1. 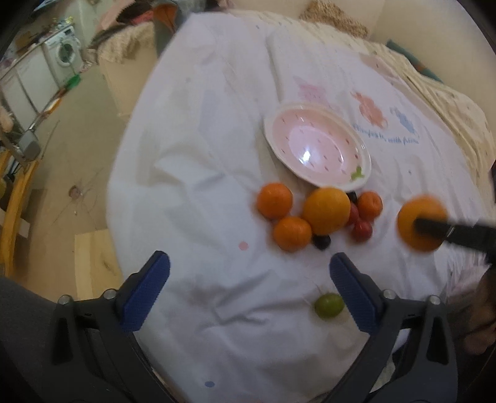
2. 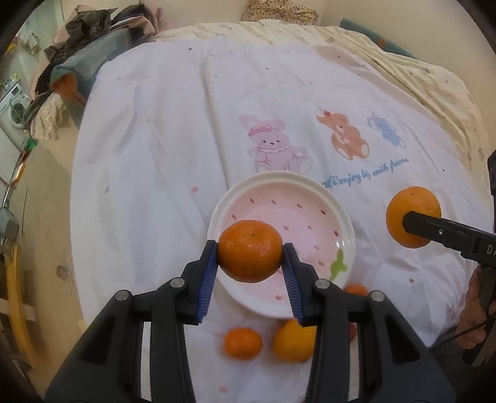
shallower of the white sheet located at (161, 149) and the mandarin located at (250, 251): The mandarin.
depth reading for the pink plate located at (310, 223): 27.1 centimetres.
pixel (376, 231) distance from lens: 25.8 centimetres.
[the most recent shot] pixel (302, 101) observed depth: 39.4 centimetres.
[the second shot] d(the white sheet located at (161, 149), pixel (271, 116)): 22.4 centimetres.
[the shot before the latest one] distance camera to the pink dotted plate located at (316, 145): 31.3 centimetres.
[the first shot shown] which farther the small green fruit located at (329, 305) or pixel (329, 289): Pixel (329, 289).
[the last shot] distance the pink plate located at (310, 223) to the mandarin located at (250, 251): 18.9 centimetres.
